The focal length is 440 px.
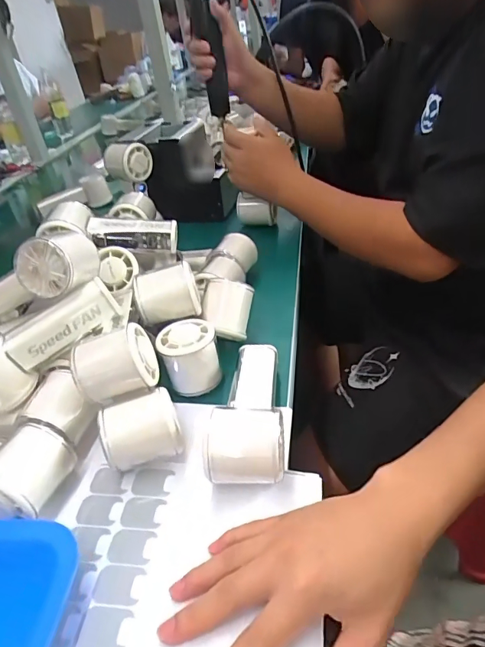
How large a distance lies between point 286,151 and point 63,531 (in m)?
0.559

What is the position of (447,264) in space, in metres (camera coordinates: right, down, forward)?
(0.248, -0.072, 0.533)

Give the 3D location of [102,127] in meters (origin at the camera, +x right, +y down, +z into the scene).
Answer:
(-0.491, -0.691, 1.553)

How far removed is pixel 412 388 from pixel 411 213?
247 millimetres

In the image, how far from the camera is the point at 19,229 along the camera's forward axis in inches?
52.08

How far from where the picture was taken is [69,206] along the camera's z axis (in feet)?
1.697

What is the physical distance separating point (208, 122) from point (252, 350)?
2.550 feet

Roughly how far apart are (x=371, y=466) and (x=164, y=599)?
0.383 m

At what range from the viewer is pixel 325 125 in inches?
32.38

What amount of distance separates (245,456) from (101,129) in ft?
5.152

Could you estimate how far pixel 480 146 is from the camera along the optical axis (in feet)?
1.498

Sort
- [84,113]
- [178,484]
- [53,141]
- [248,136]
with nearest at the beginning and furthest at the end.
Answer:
[178,484], [248,136], [53,141], [84,113]

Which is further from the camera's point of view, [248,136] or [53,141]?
[53,141]

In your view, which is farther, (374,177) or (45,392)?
(374,177)

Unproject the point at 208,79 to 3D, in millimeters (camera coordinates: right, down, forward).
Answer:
(-55, -394, 713)

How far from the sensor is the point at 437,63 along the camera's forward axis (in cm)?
61.7

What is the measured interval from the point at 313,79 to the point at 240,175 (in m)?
1.518

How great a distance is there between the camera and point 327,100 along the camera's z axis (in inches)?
30.28

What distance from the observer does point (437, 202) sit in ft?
1.676

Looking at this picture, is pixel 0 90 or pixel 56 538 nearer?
pixel 56 538

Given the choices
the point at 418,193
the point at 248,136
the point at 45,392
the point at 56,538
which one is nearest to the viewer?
the point at 56,538

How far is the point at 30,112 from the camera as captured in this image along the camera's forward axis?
1.280 m

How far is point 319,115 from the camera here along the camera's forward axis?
31.58 inches
